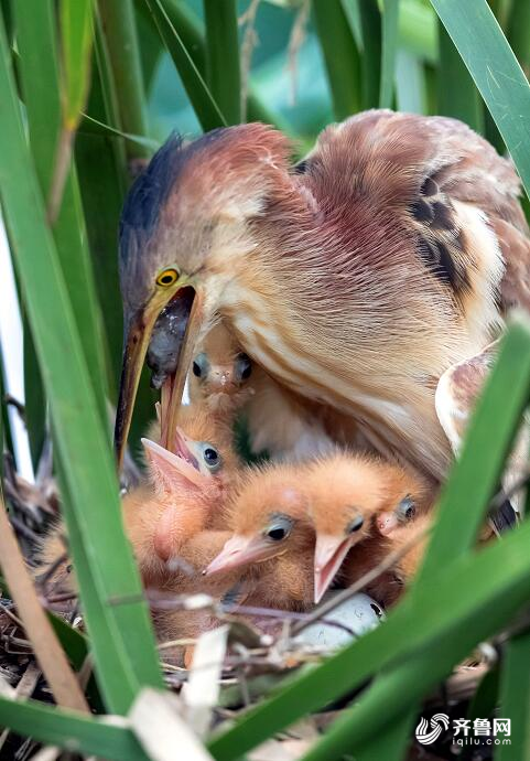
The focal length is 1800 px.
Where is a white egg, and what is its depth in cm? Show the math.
Position in the image: (347, 621)
Edge pixels: (296, 641), (379, 604)
Span in the image = √((379 - 296)² + (641 - 604)²) = 91 px
Physical span ≈ 2.4 cm
Distance = focal length × physical span / span in the image = 1800 × 2.4 / 91 = 47.5 cm
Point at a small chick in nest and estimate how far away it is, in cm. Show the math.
Position in the image: (171, 500)
Edge pixels: (63, 590), (230, 431)
Span in the image = √((230 - 63)² + (590 - 431)²) = 231 px
Physical span ≈ 6.9 cm
Distance = focal length × physical span / span in the image = 1800 × 6.9 / 231 = 53.8 cm
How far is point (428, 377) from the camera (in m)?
0.550
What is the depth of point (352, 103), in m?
0.597
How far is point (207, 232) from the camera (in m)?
0.520
